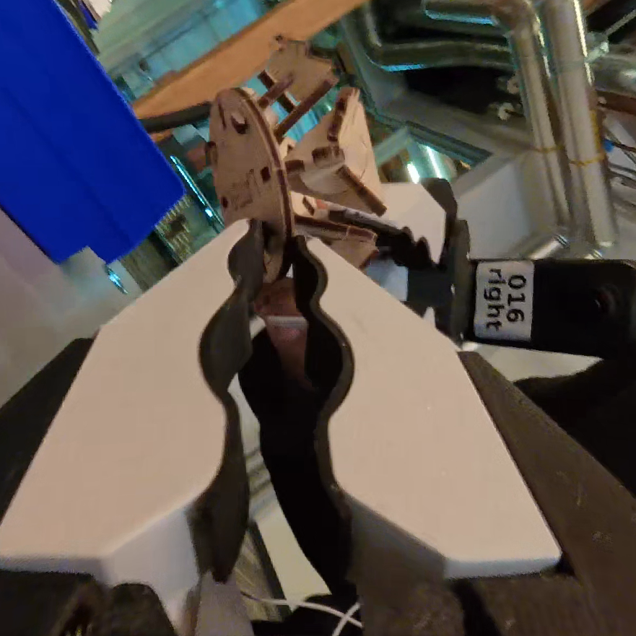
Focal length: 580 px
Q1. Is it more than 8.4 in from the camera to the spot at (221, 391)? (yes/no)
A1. no

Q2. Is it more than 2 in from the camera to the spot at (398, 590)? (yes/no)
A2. yes

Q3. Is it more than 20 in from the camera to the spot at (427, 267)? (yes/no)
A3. no

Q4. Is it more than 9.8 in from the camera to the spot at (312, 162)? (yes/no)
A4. no

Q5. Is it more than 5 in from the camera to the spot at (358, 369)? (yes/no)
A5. no

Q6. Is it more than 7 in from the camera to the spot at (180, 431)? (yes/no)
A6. no

